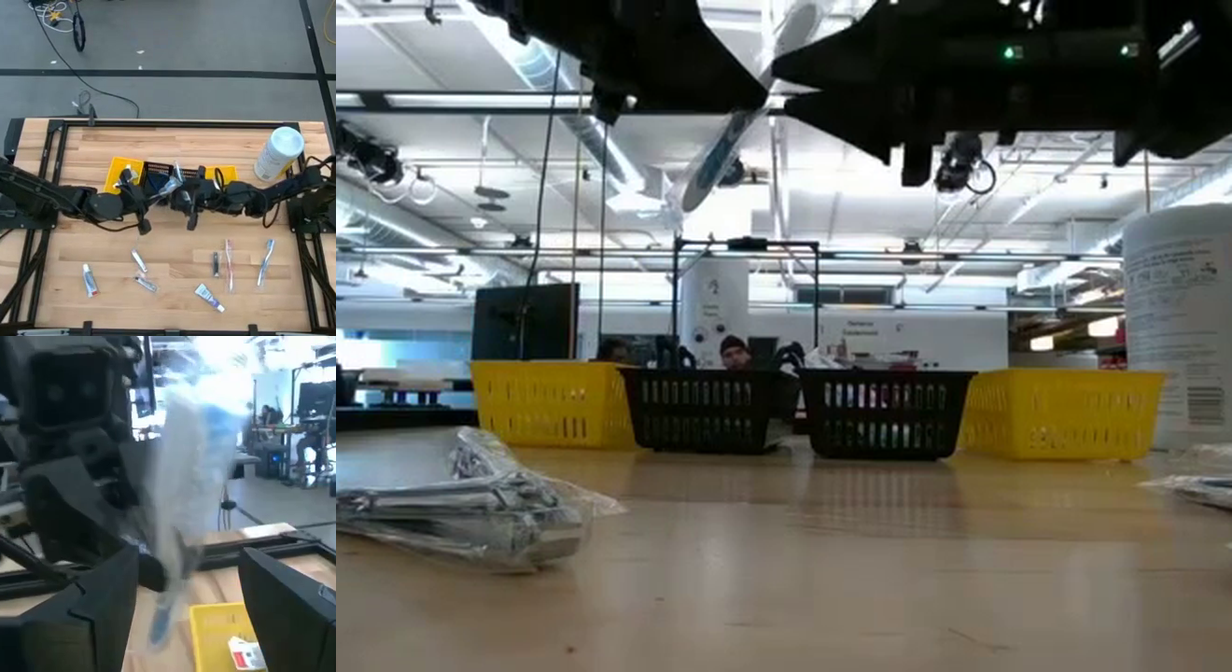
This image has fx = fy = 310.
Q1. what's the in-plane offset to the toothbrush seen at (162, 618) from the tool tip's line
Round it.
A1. Left 1 cm, then down 3 cm.

